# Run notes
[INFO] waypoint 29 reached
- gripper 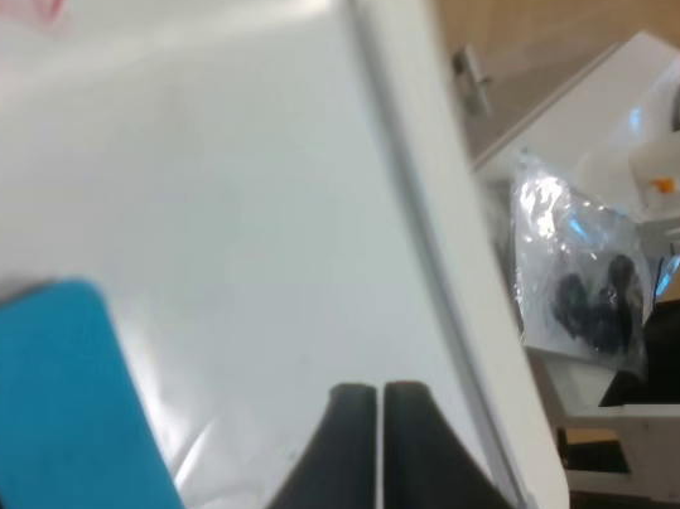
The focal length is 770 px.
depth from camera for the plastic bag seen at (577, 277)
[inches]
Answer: approx. 32.3 in
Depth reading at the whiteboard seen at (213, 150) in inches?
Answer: approx. 12.4 in
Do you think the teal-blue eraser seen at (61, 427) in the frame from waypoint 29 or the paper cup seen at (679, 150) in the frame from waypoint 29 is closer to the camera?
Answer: the teal-blue eraser
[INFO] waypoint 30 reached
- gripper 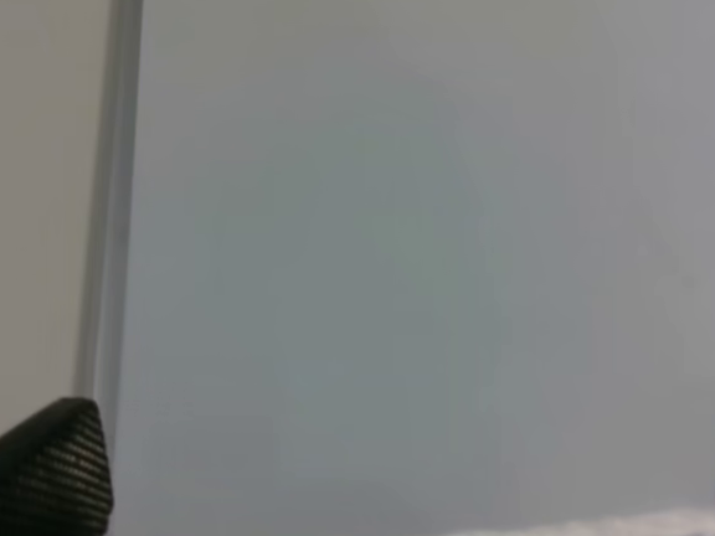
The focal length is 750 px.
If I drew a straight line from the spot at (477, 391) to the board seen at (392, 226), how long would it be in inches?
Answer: approx. 4.3 in
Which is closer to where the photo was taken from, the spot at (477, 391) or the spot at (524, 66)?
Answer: the spot at (477, 391)
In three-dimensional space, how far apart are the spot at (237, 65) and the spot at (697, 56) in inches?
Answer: approx. 11.6 in
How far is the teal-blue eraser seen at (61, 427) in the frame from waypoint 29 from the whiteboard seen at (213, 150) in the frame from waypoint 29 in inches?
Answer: approx. 5.0 in
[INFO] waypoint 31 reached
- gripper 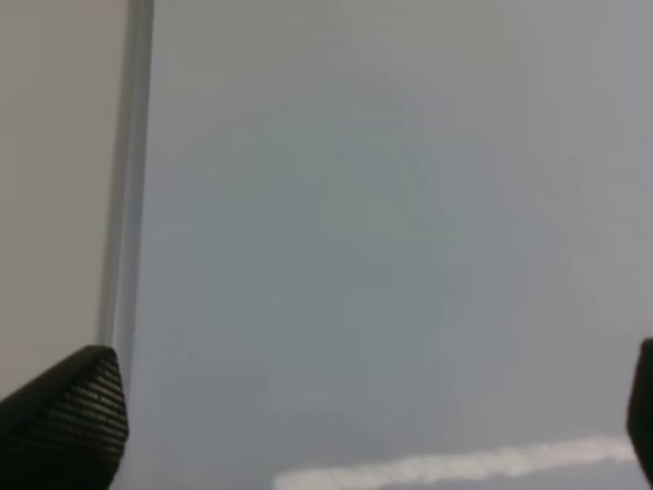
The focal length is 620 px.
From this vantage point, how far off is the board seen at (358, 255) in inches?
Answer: approx. 17.1 in
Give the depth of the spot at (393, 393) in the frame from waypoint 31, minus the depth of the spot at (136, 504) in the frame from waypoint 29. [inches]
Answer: 5.8 in
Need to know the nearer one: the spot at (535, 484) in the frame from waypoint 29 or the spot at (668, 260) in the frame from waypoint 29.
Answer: the spot at (535, 484) in the frame from waypoint 29
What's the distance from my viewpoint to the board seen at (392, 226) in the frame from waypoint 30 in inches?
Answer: approx. 17.7 in
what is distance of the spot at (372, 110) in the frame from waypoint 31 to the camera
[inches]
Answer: approx. 18.8 in
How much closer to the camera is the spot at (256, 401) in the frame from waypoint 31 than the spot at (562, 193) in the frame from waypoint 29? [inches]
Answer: 16.4 in
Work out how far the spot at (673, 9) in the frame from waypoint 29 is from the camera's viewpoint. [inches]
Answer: approx. 113.1 in
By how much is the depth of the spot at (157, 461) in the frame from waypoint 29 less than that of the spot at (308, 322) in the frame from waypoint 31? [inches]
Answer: 6.1 in
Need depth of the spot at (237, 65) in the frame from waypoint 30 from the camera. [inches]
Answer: approx. 19.5 in
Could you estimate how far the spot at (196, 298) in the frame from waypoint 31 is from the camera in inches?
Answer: approx. 16.8 in
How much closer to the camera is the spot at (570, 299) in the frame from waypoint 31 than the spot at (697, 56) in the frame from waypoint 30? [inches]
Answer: 2.5 in
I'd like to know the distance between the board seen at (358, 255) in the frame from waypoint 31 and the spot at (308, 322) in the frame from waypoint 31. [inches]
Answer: approx. 2.3 in
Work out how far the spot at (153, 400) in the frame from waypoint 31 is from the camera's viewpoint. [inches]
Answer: approx. 15.9 in
